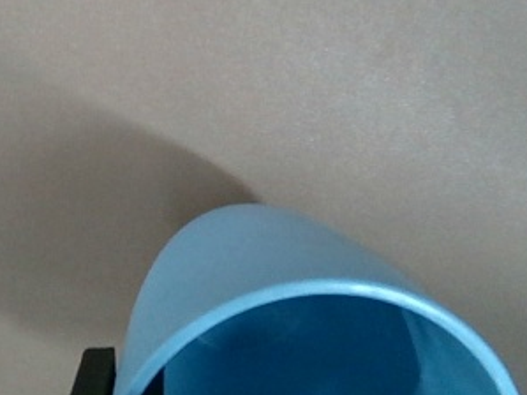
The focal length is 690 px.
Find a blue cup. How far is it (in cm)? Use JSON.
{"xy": [282, 332], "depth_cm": 22.2}
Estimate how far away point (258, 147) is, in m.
0.226
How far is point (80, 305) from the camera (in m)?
0.234
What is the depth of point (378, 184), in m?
0.231
